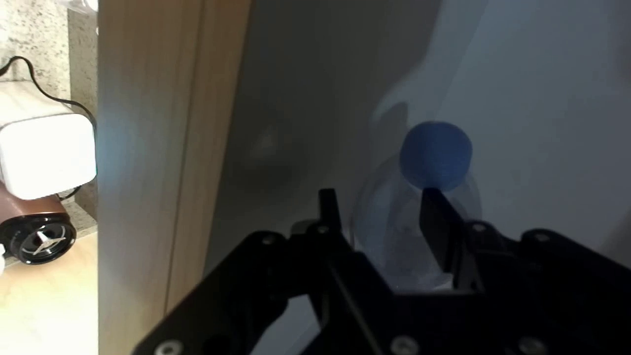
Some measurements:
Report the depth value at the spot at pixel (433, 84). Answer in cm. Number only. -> 28.2
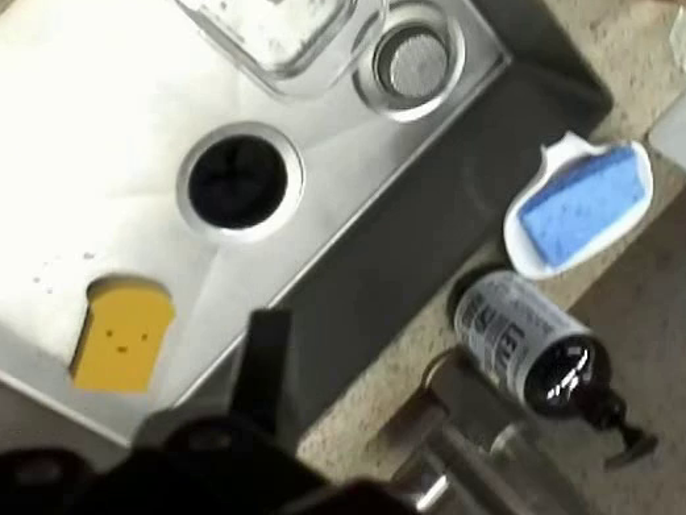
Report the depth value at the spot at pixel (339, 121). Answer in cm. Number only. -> 86.5
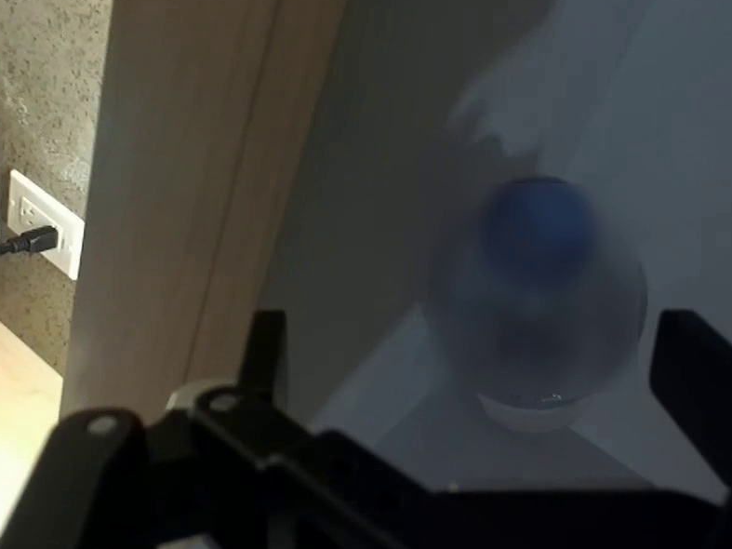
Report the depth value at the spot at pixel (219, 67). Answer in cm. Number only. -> 15.7
